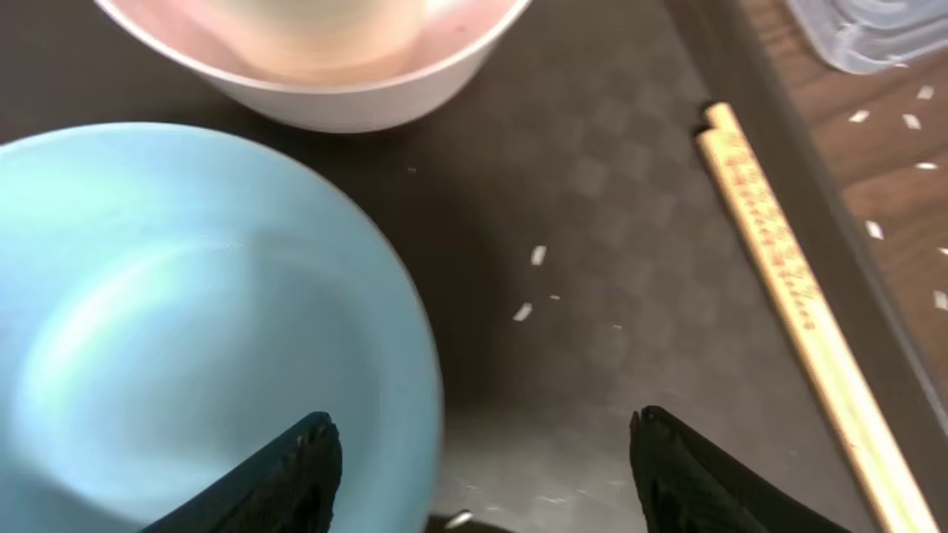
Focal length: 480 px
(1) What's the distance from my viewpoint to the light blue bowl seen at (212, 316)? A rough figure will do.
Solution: 134 millimetres.
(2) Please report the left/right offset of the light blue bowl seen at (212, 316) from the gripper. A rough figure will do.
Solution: 74 millimetres to the left.
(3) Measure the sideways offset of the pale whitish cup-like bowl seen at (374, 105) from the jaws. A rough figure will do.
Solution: 26 millimetres to the left.
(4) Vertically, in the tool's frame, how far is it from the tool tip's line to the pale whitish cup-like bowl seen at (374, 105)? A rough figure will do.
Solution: 55 millimetres up.
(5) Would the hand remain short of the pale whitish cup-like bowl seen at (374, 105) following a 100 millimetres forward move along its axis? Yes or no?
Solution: No.
